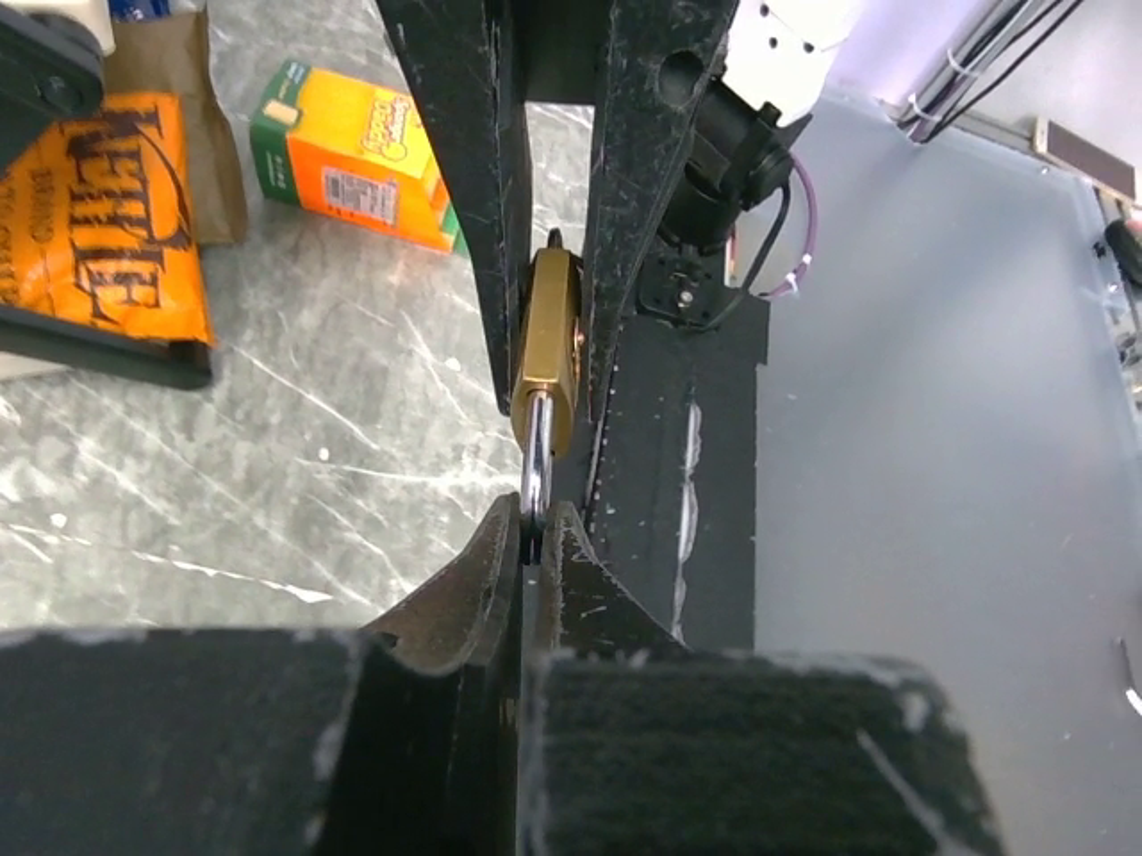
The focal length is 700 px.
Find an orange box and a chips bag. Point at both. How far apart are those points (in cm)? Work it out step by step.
Orange box: at (339, 143), depth ≈ 45.6 cm
Chips bag: at (97, 241), depth ≈ 37.6 cm
Offset across the image ≈ 13.7 cm
Depth offset = 45.6 - 37.6 = 8.0 cm
Distance = √(offset across the image² + depth offset²) = √(13.7² + 8.0²) = 15.9 cm
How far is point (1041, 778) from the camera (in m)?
0.458
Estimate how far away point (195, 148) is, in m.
0.443
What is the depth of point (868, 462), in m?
0.535
